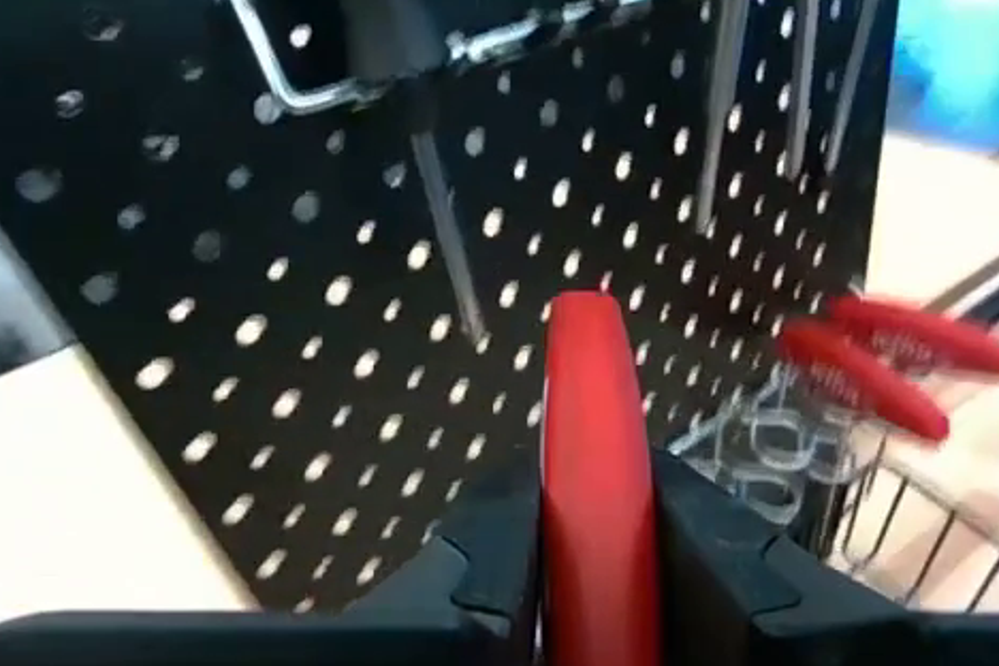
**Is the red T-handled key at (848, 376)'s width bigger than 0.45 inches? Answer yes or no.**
Yes

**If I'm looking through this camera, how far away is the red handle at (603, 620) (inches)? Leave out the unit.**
3.1

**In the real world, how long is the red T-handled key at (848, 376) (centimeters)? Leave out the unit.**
7.5

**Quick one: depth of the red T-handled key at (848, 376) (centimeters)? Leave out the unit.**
27.5

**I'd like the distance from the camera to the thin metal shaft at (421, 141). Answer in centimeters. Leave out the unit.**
17.4

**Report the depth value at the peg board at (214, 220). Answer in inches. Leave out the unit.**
6.5

